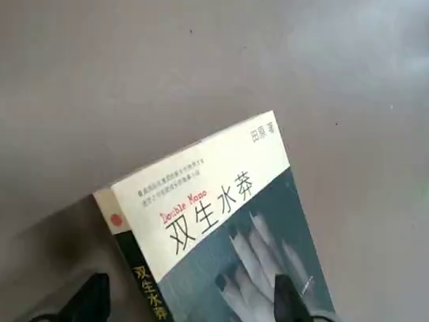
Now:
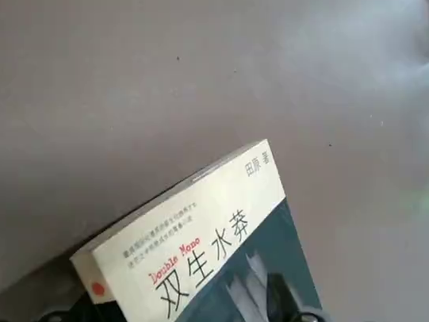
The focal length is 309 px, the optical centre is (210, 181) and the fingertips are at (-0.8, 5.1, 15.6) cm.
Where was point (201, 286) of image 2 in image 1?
[207, 233]
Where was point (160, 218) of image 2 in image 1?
[171, 168]
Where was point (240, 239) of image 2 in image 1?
[244, 198]
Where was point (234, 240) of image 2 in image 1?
[238, 198]
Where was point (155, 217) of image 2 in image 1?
[167, 167]
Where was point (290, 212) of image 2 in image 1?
[294, 182]
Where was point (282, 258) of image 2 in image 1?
[286, 224]
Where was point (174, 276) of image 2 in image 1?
[183, 220]
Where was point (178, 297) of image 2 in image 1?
[186, 239]
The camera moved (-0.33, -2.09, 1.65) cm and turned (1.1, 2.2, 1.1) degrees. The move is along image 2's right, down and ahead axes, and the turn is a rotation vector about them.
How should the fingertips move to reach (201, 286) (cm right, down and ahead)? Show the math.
Match in image 1: (207, 233)
Lens distortion: small
Corrected for the turn = (207, 233) rotated by (-1.1, -2.2, -1.1) degrees = (196, 239)
Parallax in y = 239 - 286 = -47 px
Pixels from centre = 239 - 181 = 58 px
Depth = (focal length * move down - pixels from centre * move ahead) / parallax = (309 * (-2.09) - 58 * 1.65) / (-47) = (-645.81 - 95.7) / (-47) = -741.51 / (-47) = 15.8 cm
Right of the camera = (x - centre x) * depth / focal length = (201 - 210) * 15.8 / 309 = -0.5 cm
Down from the camera = (y - centre y) * depth / focal length = (286 - 181) * 15.8 / 309 = 5.4 cm
Offset = (right, down, depth) - fingertips = (-0.5, 5.4, 15.8) - (-0.8, 5.1, 15.6) = (0.3, 0.3, 0.2) cm
Between the fingers? yes
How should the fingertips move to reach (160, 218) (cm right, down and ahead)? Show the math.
Match in image 1: (171, 168)
Lens distortion: small
Corrected for the turn = (171, 168) rotated by (-1.1, -2.2, -1.1) degrees = (159, 175)
Parallax in y = 175 - 218 = -43 px
Pixels from centre = 175 - 181 = -6 px
Depth = (focal length * move down - pixels from centre * move ahead) / parallax = (309 * (-2.09) - (-6) * 1.65) / (-43) = (-645.81 - (-9.9)) / (-43) = -635.91 / (-43) = 14.8 cm
Right of the camera = (x - centre x) * depth / focal length = (160 - 210) * 14.8 / 309 = -2.4 cm
Down from the camera = (y - centre y) * depth / focal length = (218 - 181) * 14.8 / 309 = 1.8 cm
Offset = (right, down, depth) - fingertips = (-2.4, 1.8, 14.8) - (-0.8, 5.1, 15.6) = (-1.6, -3.3, -0.8) cm
Between the fingers? no
